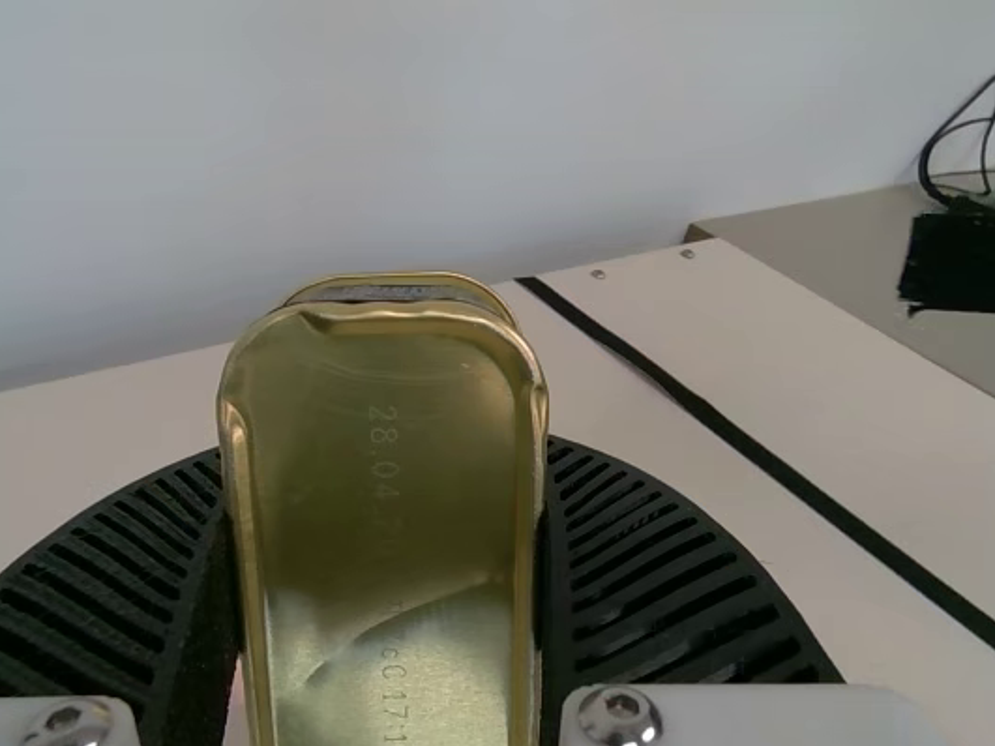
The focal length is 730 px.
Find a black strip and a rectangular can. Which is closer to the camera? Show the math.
Black strip: at (879, 548), depth ≈ 47.9 cm
Rectangular can: at (383, 402), depth ≈ 10.4 cm
Comparison: 10.4 < 47.9
Closer to the camera: rectangular can
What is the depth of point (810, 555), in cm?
46.2
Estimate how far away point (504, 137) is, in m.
0.626
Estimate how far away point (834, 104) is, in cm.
90.7
